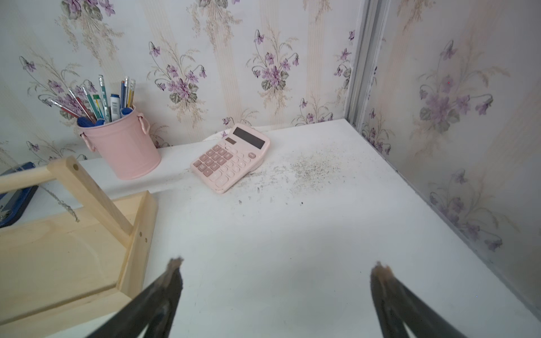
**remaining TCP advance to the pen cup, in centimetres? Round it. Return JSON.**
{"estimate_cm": 27}

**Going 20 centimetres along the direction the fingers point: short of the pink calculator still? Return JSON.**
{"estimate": true}

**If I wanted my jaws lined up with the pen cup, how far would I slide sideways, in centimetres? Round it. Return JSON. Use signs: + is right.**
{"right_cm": -28}

